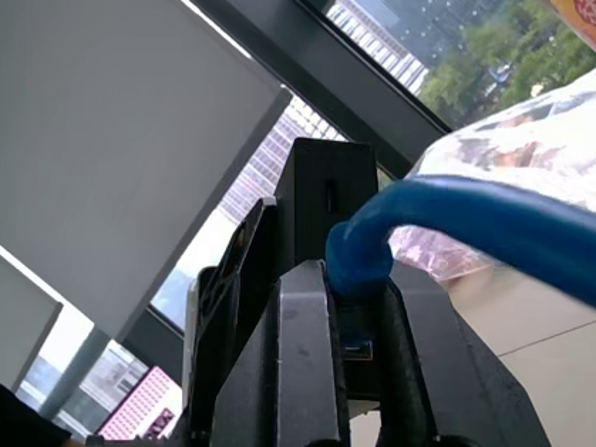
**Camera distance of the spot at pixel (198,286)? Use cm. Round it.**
19 centimetres

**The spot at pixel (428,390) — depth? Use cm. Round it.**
6 centimetres

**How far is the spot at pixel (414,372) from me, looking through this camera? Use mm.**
66 millimetres

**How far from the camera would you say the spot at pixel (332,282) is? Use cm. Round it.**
9 centimetres

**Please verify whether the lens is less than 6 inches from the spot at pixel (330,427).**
Yep

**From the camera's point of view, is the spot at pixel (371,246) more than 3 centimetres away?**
Yep

